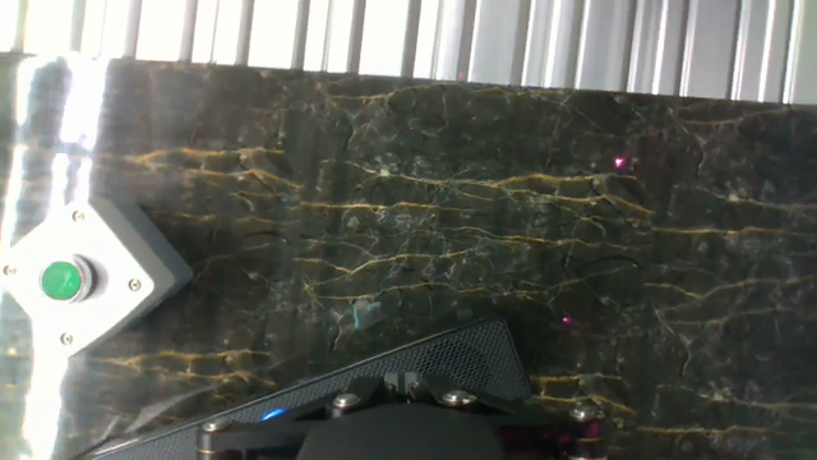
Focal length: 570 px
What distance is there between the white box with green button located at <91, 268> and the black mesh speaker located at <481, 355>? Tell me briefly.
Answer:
Best guess: 239 mm.
